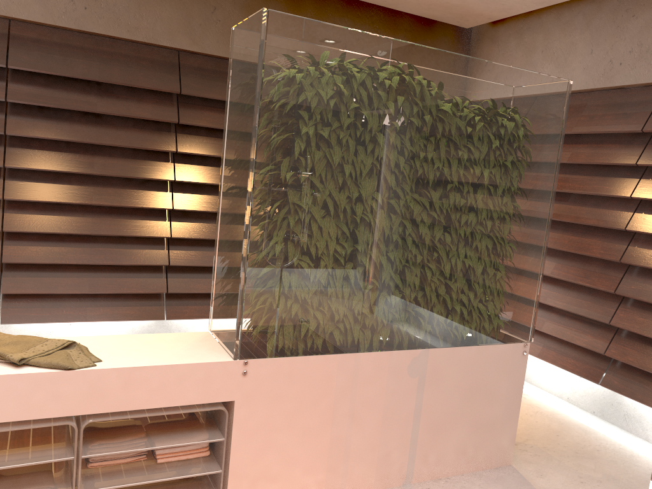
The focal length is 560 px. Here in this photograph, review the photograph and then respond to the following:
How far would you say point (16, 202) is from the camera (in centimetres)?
342

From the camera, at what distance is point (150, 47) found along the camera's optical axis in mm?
3674

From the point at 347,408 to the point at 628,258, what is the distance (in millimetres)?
2043

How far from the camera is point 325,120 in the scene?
2.00m

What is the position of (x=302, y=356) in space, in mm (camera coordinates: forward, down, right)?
(2115, 419, -89)

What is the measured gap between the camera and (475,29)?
4624mm

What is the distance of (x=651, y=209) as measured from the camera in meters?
3.23

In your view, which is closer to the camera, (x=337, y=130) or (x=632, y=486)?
(x=337, y=130)

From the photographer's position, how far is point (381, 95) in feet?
6.85

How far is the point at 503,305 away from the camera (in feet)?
8.29

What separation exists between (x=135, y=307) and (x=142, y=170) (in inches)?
36.2

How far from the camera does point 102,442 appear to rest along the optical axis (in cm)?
192

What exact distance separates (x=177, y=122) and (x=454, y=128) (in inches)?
85.5

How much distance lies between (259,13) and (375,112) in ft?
1.76

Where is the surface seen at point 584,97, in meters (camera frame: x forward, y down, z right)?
(3.74, -0.98, 1.71)

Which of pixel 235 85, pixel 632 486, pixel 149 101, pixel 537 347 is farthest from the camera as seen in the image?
pixel 537 347

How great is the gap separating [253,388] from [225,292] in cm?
36

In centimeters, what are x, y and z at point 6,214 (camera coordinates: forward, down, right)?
(337, -18, -191)

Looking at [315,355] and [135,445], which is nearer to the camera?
[135,445]

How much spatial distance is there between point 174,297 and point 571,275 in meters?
2.66

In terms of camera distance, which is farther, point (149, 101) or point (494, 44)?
point (494, 44)

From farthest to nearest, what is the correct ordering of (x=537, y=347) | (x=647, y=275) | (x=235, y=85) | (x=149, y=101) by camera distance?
(x=537, y=347) > (x=149, y=101) > (x=647, y=275) > (x=235, y=85)

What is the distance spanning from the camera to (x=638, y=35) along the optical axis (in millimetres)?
3344
